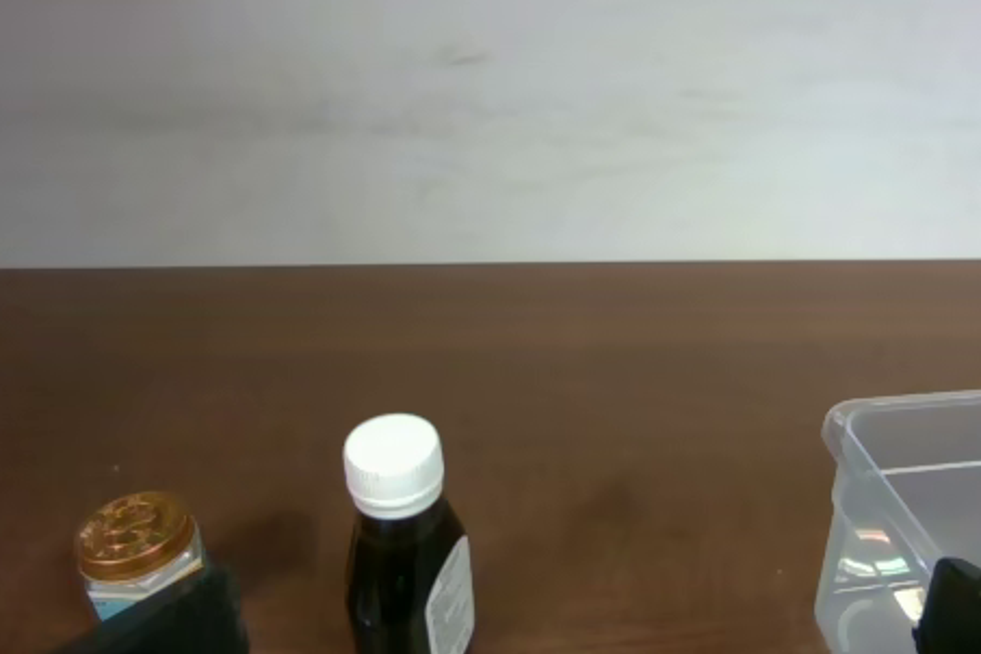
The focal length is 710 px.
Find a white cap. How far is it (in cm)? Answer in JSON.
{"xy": [395, 466], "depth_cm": 21.1}
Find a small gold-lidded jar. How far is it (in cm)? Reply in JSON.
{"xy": [133, 551], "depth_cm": 25.5}
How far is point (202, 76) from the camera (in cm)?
53.1
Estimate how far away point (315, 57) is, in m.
0.530
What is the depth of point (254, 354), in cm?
48.1
